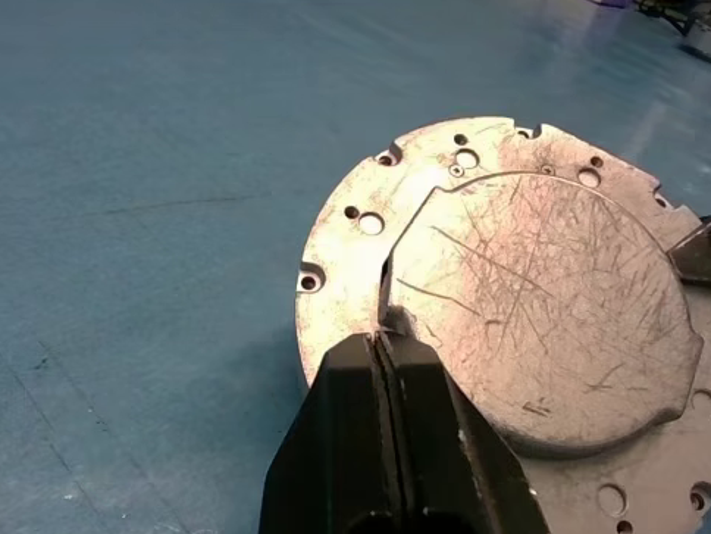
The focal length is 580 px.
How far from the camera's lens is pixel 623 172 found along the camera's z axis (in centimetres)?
13.3

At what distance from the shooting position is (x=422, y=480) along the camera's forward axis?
0.207ft

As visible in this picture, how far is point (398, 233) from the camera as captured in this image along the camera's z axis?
4.77 inches

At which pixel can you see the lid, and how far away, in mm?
(541, 315), 109 mm

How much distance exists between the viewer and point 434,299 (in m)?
0.109

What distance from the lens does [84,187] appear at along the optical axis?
6.95 inches

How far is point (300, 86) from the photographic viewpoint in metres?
0.298

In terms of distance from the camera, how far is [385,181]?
0.126m

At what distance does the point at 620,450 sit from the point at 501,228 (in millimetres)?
46

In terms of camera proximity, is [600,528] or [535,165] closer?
[600,528]

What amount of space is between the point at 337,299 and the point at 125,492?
0.055 meters

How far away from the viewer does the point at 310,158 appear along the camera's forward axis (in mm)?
237

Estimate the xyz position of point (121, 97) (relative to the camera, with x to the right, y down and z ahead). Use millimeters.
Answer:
(-96, -70, 233)

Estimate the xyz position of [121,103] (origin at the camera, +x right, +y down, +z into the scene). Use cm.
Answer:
(-9.5, -6.6, 22.8)

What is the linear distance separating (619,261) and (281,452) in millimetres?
78

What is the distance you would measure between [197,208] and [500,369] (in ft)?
0.389

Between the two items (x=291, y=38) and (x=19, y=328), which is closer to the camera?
(x=19, y=328)

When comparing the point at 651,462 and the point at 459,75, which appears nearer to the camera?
the point at 651,462
